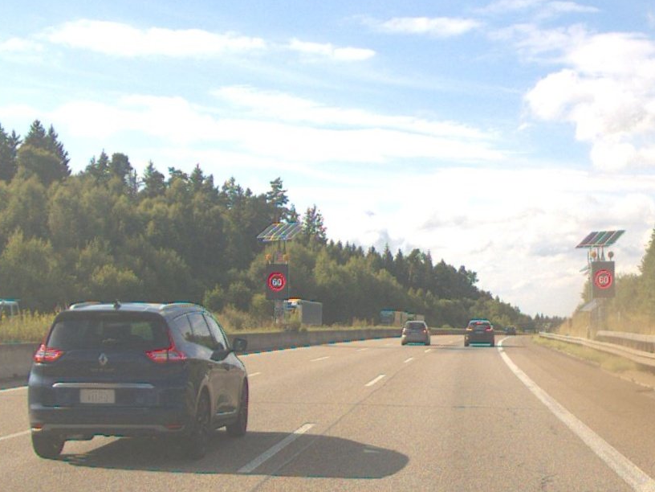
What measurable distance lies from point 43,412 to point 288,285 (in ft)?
220

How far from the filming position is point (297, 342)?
7963cm

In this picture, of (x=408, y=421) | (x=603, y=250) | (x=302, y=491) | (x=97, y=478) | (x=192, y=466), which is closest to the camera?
(x=302, y=491)

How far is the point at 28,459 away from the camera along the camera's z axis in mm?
14556

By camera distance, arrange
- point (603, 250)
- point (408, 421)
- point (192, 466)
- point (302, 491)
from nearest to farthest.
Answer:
1. point (302, 491)
2. point (192, 466)
3. point (408, 421)
4. point (603, 250)

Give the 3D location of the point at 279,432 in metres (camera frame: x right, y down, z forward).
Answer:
(-0.65, 2.44, 17.94)

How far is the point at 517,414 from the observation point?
21.4 m

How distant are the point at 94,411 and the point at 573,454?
19.5 ft

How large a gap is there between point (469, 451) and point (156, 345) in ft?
15.2

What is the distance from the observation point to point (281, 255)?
79.8 m

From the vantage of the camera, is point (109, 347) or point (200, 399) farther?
point (200, 399)

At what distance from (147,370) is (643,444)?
23.1 feet

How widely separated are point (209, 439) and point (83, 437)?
2.87 meters

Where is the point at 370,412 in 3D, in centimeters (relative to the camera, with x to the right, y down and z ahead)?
(72, 269, 2195)

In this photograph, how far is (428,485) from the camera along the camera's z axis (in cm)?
1219

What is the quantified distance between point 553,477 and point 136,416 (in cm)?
416

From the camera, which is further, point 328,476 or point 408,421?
point 408,421

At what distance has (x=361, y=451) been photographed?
15.5 metres

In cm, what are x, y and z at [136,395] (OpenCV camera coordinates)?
(-176, 133, 1224)

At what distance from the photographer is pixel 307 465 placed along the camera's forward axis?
1383 cm

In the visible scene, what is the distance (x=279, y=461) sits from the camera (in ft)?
46.8

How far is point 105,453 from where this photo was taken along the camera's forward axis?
1225 cm
